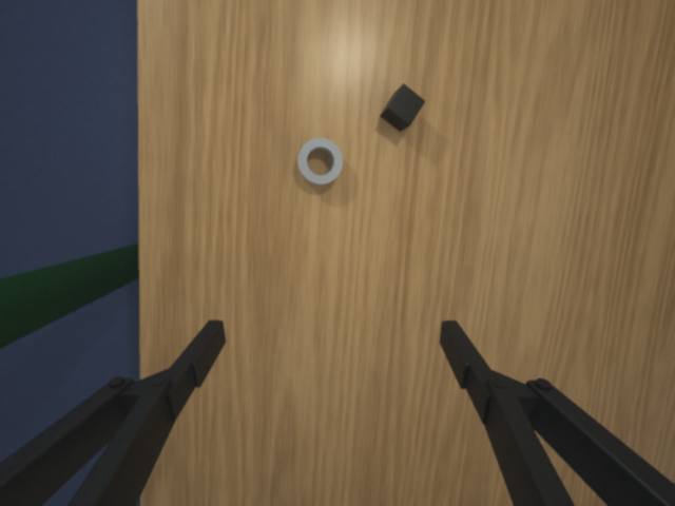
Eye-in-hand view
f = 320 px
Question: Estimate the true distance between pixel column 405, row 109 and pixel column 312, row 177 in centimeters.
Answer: 13.1 centimetres

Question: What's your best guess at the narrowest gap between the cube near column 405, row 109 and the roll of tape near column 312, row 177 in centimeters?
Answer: 6.9 centimetres

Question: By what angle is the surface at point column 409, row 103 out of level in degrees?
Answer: 0°

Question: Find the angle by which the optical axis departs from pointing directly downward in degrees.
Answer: 13°

